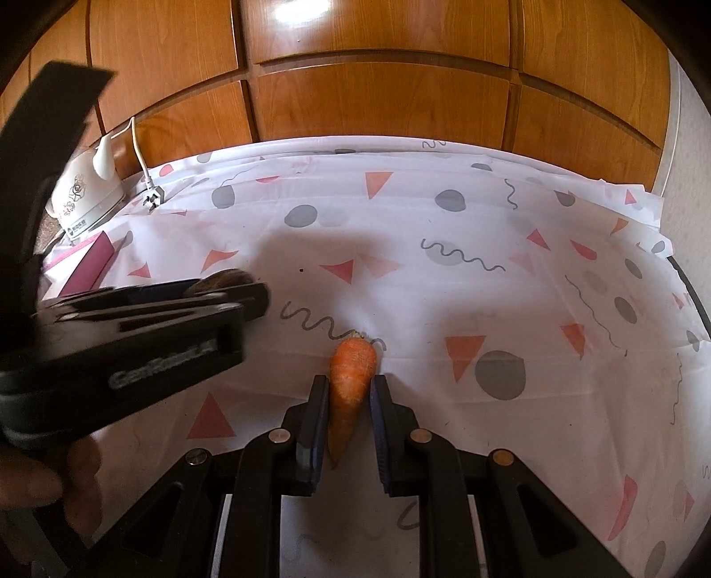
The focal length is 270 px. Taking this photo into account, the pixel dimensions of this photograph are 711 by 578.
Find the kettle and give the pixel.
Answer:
(86,202)

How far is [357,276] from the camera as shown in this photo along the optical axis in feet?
0.579

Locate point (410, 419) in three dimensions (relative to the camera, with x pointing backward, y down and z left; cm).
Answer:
(-9.1, 3.9, -2.2)

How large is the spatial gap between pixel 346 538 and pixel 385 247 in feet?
0.592

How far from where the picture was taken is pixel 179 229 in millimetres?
232

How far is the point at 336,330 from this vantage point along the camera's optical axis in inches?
5.80

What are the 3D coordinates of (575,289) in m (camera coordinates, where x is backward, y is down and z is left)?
(-0.158, -0.016, -0.176)

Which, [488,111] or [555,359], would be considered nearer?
[555,359]

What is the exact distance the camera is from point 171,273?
19.1 cm

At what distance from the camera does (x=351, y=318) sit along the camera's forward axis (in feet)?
0.502

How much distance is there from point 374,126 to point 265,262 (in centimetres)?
27.3

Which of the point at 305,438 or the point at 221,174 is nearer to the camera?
the point at 305,438

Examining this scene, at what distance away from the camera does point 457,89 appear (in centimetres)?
25.5

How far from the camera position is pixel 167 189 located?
1.100ft

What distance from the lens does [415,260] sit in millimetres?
185

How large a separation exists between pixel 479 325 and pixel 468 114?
321 millimetres

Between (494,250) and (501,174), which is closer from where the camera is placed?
(494,250)

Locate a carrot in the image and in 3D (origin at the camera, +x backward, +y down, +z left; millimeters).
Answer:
(351, 382), at (-114, 31, -1)

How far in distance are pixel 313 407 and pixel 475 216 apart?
211 mm
